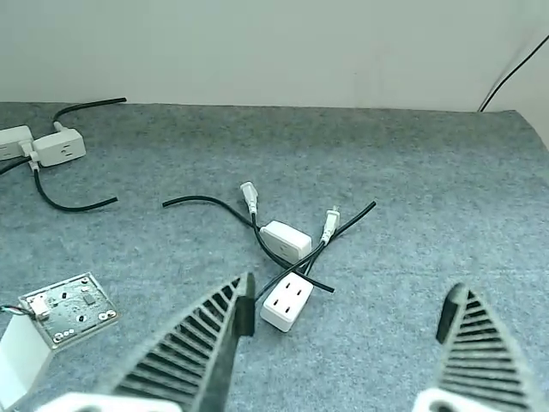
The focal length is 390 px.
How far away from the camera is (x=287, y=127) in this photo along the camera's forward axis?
509 mm

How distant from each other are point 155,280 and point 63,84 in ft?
1.169

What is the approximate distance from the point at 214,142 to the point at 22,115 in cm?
26.7

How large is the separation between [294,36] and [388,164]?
207 mm

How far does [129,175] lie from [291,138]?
199 millimetres

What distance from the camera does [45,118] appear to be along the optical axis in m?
0.515

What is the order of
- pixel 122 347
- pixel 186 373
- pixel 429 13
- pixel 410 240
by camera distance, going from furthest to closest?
1. pixel 429 13
2. pixel 410 240
3. pixel 122 347
4. pixel 186 373

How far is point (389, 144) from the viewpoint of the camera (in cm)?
50.1

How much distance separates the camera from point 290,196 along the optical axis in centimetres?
42.9

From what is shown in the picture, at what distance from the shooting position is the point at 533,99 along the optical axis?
598 mm

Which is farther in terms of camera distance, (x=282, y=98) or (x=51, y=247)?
(x=282, y=98)

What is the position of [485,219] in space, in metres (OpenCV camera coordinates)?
(0.221, 0.013, 0.428)

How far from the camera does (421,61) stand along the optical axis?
1.787ft

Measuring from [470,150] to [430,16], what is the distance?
178 millimetres

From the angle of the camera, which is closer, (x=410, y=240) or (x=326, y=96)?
(x=410, y=240)

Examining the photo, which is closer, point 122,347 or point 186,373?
point 186,373

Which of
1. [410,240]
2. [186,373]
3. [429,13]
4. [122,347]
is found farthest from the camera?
[429,13]

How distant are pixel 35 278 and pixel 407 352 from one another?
1.071 feet

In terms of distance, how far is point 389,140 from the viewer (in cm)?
50.6

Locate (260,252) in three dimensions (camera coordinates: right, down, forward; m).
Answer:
(-0.024, 0.044, 0.378)

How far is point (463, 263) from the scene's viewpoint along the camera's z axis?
1.270ft

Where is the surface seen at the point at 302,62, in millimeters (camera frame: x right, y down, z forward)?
(24, -201, 536)

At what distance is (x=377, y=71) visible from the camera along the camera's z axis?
55.3cm
